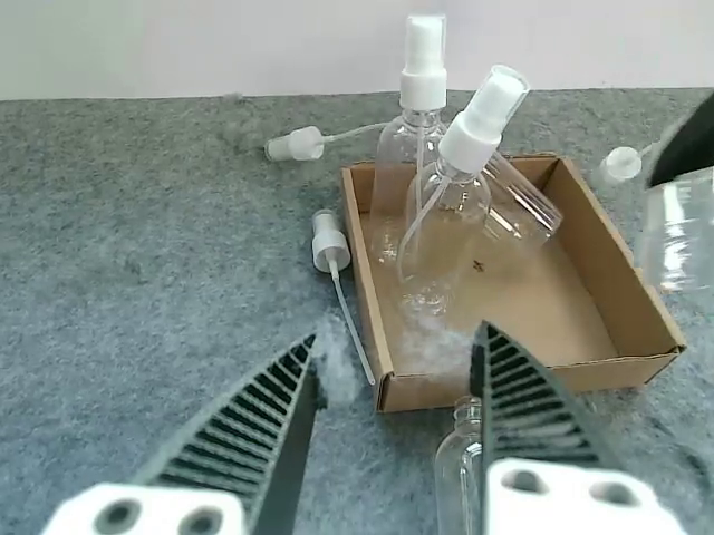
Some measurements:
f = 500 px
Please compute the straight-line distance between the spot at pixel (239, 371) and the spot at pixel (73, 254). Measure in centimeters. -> 13.9 centimeters.
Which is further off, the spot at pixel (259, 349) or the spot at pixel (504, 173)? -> The spot at pixel (504, 173).
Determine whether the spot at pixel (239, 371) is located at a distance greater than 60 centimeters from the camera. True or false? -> False.
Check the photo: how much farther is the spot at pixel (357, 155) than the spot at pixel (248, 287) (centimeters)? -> 8.9 centimeters.
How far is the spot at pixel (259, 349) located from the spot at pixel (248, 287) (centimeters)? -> 4.5 centimeters.
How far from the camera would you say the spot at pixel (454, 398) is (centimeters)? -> 26.3 centimeters.
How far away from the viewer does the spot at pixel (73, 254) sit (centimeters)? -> 31.8 centimeters.
